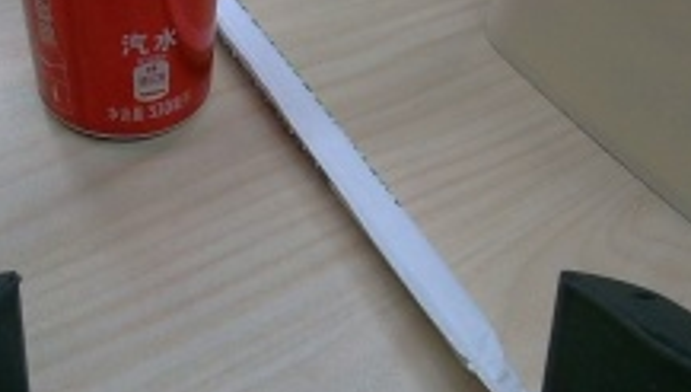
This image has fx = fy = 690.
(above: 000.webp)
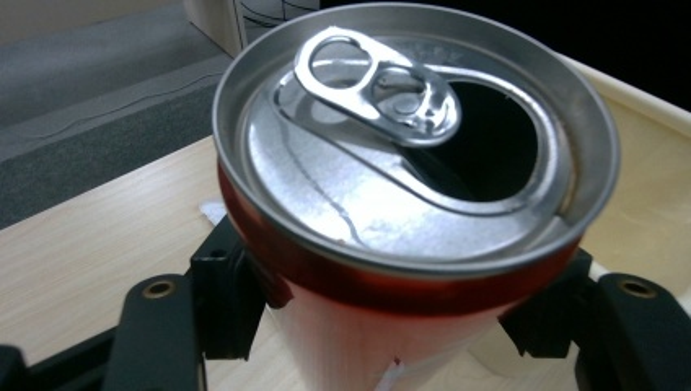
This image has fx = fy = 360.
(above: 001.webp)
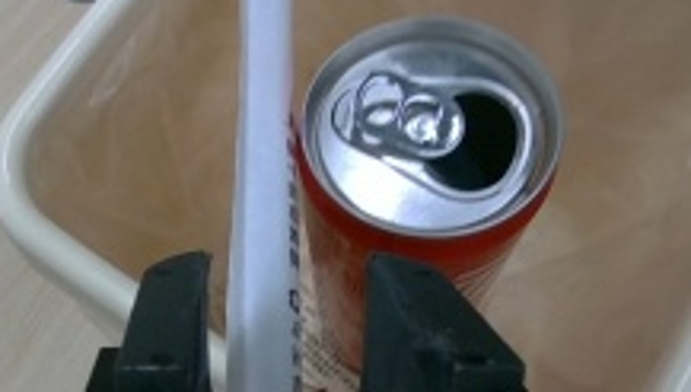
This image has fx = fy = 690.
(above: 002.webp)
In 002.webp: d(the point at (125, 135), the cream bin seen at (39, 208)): 4.9 cm
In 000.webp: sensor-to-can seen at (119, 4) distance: 17.6 cm
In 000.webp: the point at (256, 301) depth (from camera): 18.3 cm
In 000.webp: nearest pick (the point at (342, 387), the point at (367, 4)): the point at (342, 387)
